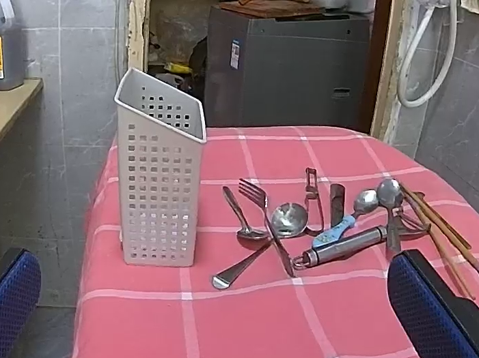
What's the overall length of the white perforated utensil holder at pixel (162, 125)?
193 mm
What gripper opening do I need for the white perforated utensil holder at pixel (162, 125)?
70 mm
In this picture, how far from the camera is the fork at pixel (249, 190)?
552 mm
If I drew a straight line from the fork at pixel (249, 190) to the white perforated utensil holder at pixel (162, 125), how long would it be?
244 mm
